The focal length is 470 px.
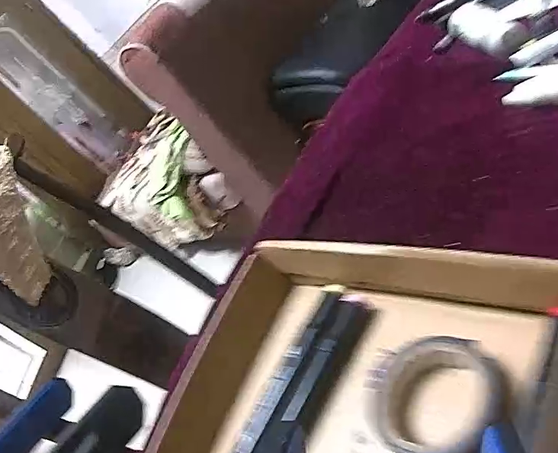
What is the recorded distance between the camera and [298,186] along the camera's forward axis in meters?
0.394

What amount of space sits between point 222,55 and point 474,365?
1.267m

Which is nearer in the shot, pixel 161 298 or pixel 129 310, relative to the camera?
pixel 129 310

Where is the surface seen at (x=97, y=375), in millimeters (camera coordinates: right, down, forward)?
(-983, 717, 2236)

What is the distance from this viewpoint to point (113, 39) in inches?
116.89

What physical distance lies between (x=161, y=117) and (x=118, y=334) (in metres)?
2.122

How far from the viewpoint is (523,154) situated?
259mm

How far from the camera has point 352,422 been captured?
21.6 cm

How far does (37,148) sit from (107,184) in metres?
0.710

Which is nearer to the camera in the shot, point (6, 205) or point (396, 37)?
point (396, 37)

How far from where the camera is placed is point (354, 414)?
0.716 ft

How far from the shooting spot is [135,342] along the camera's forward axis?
66.7 cm

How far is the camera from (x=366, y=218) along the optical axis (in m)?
0.314

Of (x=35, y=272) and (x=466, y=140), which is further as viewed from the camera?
(x=35, y=272)

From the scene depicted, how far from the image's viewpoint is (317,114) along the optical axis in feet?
4.437

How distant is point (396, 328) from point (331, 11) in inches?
56.41

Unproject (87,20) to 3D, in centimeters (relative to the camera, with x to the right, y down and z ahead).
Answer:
(-141.9, -147.0, 290.5)

